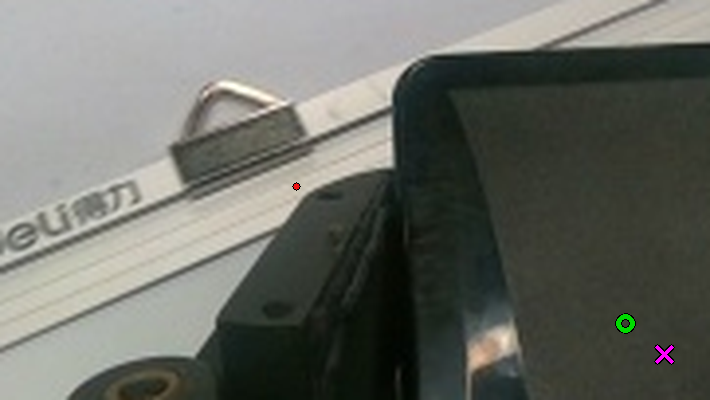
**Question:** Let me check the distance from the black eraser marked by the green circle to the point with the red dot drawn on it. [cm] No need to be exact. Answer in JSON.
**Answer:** {"value_cm": 6}

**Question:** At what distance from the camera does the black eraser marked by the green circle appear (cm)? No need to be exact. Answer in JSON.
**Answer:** {"value_cm": 8}

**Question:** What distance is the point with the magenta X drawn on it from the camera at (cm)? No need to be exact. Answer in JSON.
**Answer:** {"value_cm": 8}

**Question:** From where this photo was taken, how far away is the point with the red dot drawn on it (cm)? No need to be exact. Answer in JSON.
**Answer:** {"value_cm": 12}

